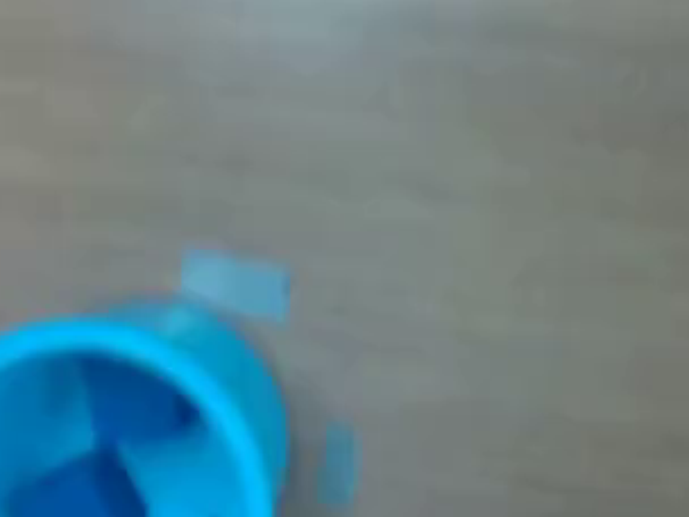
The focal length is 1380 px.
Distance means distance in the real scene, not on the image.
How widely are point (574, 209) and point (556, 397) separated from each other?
57 mm

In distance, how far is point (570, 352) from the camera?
1.346ft

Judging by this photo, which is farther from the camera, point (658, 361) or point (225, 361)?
point (658, 361)

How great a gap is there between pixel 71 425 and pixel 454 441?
0.385 ft

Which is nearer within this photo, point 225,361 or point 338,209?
point 225,361

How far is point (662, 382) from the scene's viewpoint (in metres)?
0.408

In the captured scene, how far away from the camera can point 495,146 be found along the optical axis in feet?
1.318

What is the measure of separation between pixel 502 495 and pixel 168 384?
0.106 metres

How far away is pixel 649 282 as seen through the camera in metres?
0.403

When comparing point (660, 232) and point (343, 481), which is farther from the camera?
point (343, 481)

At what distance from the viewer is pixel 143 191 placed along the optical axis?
1.372ft

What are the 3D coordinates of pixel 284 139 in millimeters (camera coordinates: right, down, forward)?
(-18, -35, 410)

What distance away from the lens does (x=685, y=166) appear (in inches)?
15.58

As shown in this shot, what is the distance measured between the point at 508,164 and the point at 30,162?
0.474ft

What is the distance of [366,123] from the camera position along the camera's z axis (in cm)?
40.5

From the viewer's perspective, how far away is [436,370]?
1.367 ft

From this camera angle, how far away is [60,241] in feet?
1.393

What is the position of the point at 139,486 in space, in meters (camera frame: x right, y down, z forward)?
(-0.063, 0.070, 0.430)

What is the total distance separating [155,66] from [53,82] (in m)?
0.032

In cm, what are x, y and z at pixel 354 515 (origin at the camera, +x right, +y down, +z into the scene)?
(0.3, 7.9, 42.8)

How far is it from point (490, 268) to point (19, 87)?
0.151 metres
